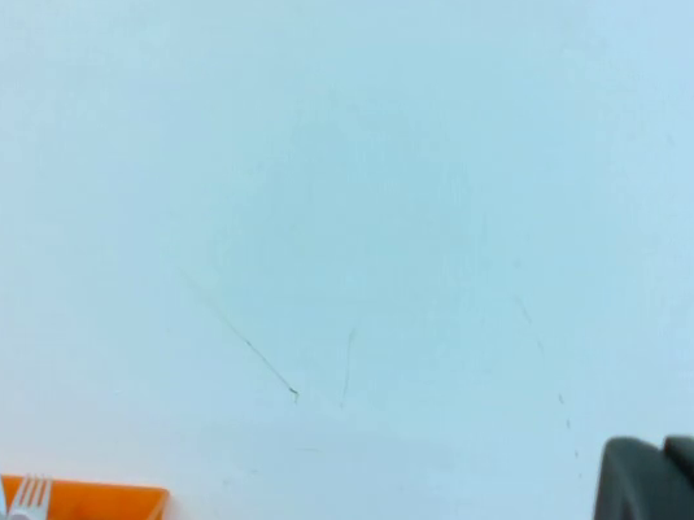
* **the point at <38, 256> z-depth (meters):** 0.559
* **estimated depth of the point at <586, 197> (meters):** 0.521
* **3D dist the point at <38, 256> to the point at <236, 179> (meters):** 0.153
* **depth reading for the point at <666, 460> (meters):** 0.105
* **the point at <236, 179> depth value (meters):** 0.540
